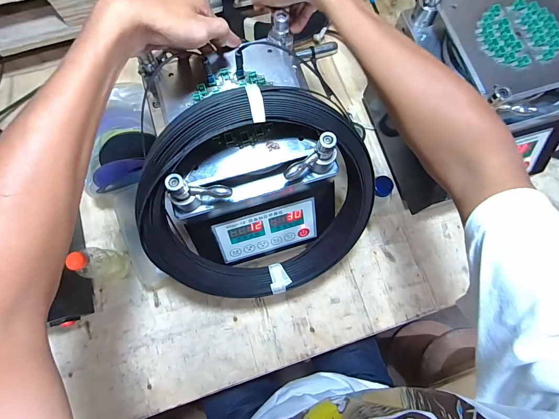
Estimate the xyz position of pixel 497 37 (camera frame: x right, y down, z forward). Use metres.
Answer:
(0.287, -0.225, 0.410)

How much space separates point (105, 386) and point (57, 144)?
19.92 inches

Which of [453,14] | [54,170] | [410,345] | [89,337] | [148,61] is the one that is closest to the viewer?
[54,170]

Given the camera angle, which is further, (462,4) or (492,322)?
(462,4)

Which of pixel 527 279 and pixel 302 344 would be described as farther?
pixel 302 344

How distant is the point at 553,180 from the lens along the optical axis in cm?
66.0

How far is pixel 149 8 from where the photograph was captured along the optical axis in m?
0.272

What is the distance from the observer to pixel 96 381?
55.4 centimetres

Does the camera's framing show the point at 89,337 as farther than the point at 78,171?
Yes

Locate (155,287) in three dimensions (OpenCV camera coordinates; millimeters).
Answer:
(-232, 148, 588)

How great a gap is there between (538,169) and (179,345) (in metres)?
0.714

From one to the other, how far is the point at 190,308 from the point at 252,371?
0.525 ft

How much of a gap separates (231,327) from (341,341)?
0.672 feet

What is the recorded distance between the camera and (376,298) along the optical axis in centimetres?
60.1

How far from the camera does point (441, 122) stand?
0.949 feet

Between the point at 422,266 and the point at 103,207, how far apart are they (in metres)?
0.646

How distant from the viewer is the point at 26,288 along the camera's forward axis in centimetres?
21.0

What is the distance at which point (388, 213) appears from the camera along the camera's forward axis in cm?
63.6

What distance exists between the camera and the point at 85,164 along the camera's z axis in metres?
0.256

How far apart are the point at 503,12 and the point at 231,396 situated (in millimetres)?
770

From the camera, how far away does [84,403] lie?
54.2cm

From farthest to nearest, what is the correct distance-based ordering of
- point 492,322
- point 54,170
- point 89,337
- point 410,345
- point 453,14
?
point 410,345
point 89,337
point 453,14
point 492,322
point 54,170

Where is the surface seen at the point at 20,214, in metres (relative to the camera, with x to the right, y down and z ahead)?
(-0.171, 0.004, 0.206)
